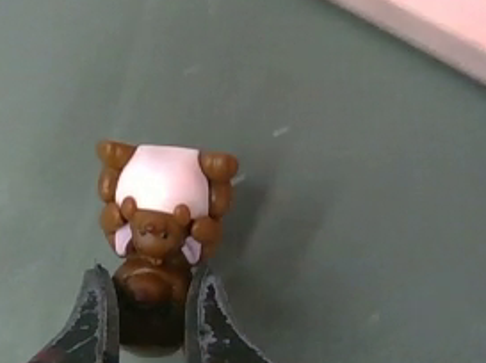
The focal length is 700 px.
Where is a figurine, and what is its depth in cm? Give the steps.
Location: (166, 194)
Edge pixels: (101, 221), (221, 231)
Size in the image = sqrt((221 - 101)^2 + (231 - 221)^2) = 120 px
True size ≈ 2.4 cm
Depth = focal length * true size / size in the image = 700 * 2.4 / 120 = 14.0 cm
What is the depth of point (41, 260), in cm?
18.1
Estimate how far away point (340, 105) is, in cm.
17.7
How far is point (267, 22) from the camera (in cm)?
18.3
